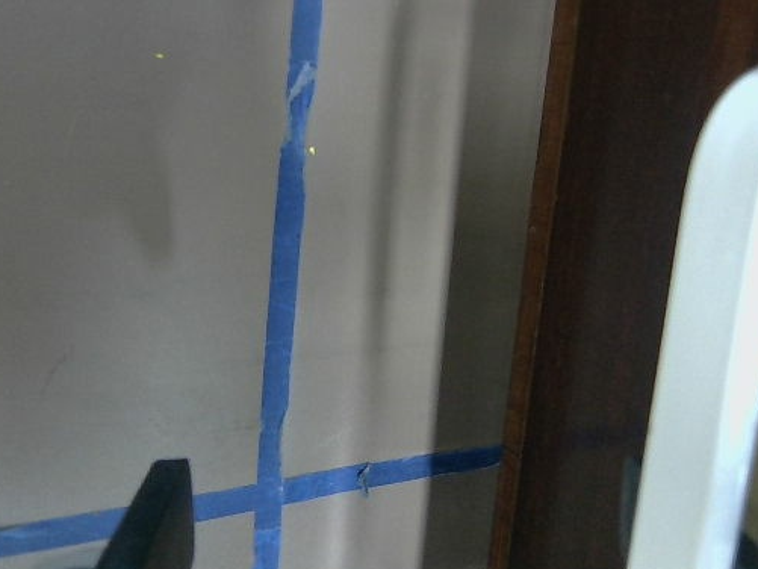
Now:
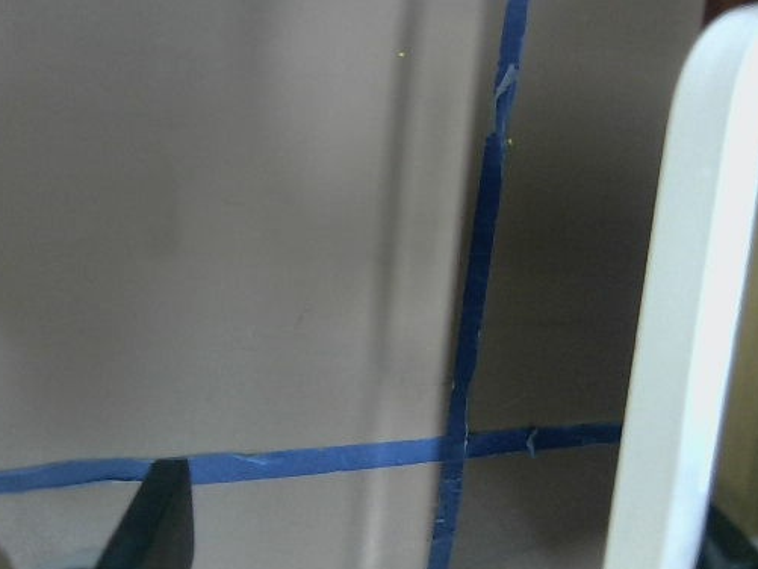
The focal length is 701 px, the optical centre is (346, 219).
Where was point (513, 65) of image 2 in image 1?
[309, 63]
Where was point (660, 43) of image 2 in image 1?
[494, 28]
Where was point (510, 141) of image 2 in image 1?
[312, 149]
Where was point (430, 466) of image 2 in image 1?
[239, 518]
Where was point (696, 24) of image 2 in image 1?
[538, 5]
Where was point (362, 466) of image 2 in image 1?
hidden
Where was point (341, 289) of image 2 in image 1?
[105, 333]
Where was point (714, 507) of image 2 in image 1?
on the gripper
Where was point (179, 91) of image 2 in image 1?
out of view
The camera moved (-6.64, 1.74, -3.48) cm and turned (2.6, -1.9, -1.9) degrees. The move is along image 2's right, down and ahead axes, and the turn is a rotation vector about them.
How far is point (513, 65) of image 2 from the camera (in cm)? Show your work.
In image 1: (309, 63)
Lens distortion: small
Corrected for the turn = (309, 63) rotated by (-2.6, 1.9, 1.9) degrees = (337, 95)
Shift in x = 337 - 513 = -176 px
Pixels from centre = 337 - 346 = -9 px
Depth = (focal length * move right - pixels from centre * move ahead) / shift = (701 * (-6.64) - (-9) * (-3.48)) / (-176) = (-4654.64 - 31.32) / (-176) = -4685.96 / (-176) = 26.6 cm
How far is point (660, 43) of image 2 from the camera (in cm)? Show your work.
In image 1: (494, 28)
Lens distortion: small
Corrected for the turn = (494, 28) rotated by (-2.6, 1.9, 1.9) degrees = (522, 66)
Shift in x = 522 - 660 = -138 px
Pixels from centre = 522 - 346 = 176 px
Depth = (focal length * move right - pixels from centre * move ahead) / shift = (701 * (-6.64) - 176 * (-3.48)) / (-138) = (-4654.64 - (-612.48)) / (-138) = -4042.16 / (-138) = 29.3 cm
